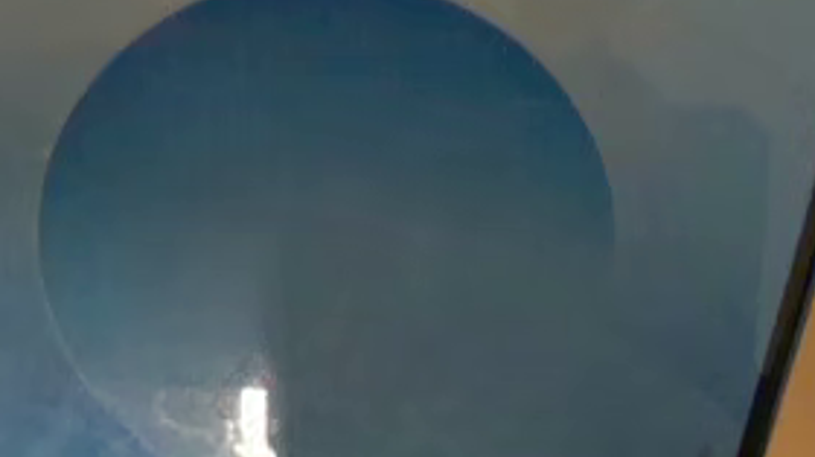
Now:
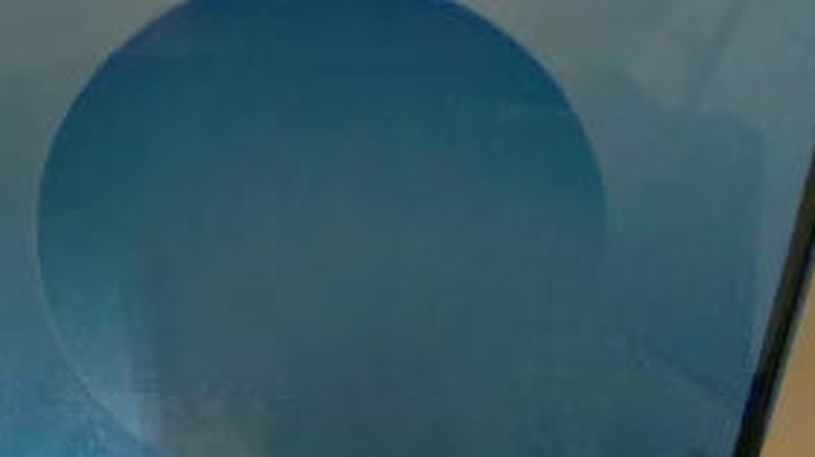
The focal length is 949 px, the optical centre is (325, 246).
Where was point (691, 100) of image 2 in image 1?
moved
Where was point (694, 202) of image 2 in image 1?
moved
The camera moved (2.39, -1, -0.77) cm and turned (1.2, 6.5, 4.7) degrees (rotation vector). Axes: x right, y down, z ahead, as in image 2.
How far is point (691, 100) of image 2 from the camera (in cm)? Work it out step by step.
Same point in image 1: it moved, so can't triangulate
Depth ≈ 7.1 cm
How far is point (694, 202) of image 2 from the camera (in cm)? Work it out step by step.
Same point in image 1: it moved, so can't triangulate
Depth ≈ 7.4 cm
